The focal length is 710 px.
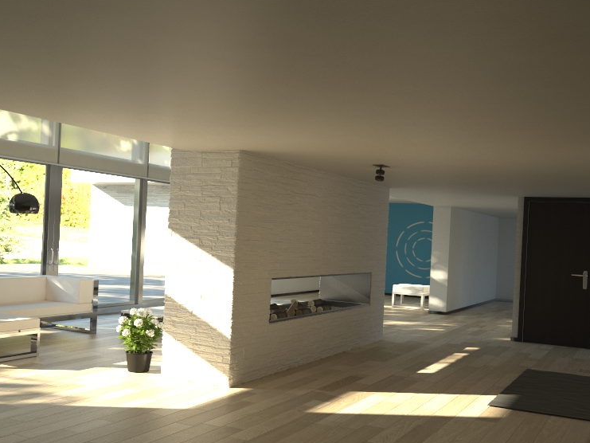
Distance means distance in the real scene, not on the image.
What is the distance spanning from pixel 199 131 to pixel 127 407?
6.58 feet

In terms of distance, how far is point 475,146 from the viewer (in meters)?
4.99

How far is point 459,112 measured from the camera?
3.77m

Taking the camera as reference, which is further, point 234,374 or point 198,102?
point 234,374

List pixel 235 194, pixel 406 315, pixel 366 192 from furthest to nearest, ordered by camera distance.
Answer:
pixel 406 315 > pixel 366 192 > pixel 235 194

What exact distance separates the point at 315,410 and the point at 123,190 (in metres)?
6.44

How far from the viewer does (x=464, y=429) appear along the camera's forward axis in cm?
482

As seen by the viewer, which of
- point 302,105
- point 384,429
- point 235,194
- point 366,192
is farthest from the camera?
point 366,192

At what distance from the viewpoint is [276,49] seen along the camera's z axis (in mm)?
2663

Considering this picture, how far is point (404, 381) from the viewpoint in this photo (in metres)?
6.41

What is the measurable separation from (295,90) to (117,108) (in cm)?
125

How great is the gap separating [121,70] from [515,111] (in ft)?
6.51

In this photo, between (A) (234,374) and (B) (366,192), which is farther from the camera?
(B) (366,192)

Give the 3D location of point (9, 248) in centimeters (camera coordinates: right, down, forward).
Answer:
(-358, 34, 874)

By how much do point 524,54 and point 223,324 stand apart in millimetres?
3793

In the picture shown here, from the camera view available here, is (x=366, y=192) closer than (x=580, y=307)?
Yes

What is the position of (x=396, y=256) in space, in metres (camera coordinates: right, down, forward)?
(2.41, 0.82, 16.78)

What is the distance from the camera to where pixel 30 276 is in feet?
27.4

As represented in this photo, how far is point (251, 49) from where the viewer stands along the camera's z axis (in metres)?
2.67

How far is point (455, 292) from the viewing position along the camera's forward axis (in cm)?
1327

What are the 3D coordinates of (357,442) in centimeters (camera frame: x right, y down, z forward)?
(39, 138, 437)

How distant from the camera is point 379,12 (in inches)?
86.0

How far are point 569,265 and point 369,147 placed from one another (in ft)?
17.1
